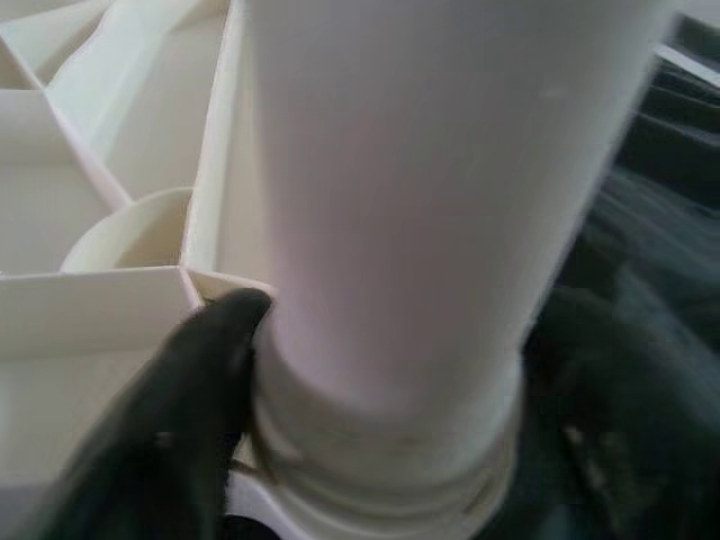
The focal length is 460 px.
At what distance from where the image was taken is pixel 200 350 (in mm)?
68

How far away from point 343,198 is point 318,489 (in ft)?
0.143

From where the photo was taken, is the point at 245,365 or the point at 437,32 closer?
the point at 437,32

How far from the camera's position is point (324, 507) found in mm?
67

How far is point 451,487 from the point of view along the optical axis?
0.066 metres

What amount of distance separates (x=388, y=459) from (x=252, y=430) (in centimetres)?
2.2

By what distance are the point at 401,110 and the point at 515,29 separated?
0.51 inches

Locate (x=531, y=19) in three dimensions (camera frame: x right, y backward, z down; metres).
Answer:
(0.016, -0.043, -0.023)

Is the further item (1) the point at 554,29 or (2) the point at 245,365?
(2) the point at 245,365

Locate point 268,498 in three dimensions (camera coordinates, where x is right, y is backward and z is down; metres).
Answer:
(-0.014, -0.070, 0.036)

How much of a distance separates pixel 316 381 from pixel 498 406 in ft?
0.084

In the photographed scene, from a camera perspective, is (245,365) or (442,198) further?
(245,365)

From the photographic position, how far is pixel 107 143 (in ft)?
0.791

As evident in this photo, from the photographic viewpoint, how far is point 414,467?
63 mm

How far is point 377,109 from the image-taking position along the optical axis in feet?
0.157

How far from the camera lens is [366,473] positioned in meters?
0.063

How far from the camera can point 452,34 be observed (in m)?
0.043

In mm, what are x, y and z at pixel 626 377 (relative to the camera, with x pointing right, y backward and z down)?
(37, -63, 16)

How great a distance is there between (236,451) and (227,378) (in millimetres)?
11

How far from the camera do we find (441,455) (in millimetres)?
63
